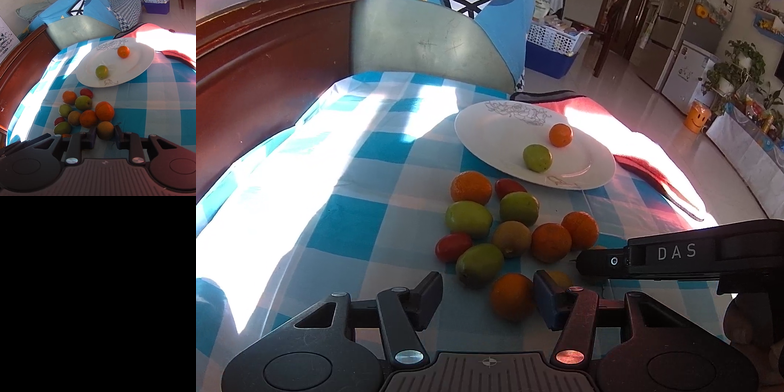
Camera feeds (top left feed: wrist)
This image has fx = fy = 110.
Q1. How far does the camera sit from the white plate seen at (144,60)?
[a] 13.9 centimetres
[b] 51.5 centimetres
[c] 33.3 centimetres
[d] 21.5 centimetres
A1. d

Q2. closest to cam between the checked cloth seen at (159,117) and the brownish-orange fruit seen at (105,130)?
[a] the brownish-orange fruit
[b] the checked cloth
A2. a

Q3. the spot at (74,141) vs the spot at (127,11), which is further away
[a] the spot at (74,141)
[b] the spot at (127,11)
A3. b

Q4. Which is at a greater distance from the camera, the spot at (84,114) or the spot at (19,136)?
[a] the spot at (19,136)
[b] the spot at (84,114)
A4. a

